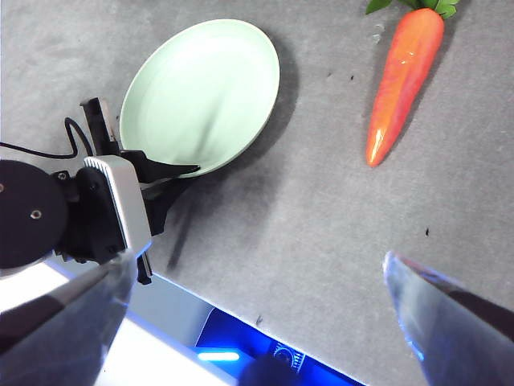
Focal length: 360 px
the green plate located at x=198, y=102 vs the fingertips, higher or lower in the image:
Higher.
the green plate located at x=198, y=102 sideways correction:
Left: 2.9 inches.
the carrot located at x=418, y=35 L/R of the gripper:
Right.
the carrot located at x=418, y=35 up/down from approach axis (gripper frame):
Up: 3.3 inches.
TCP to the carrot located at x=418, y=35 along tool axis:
8.5 inches.
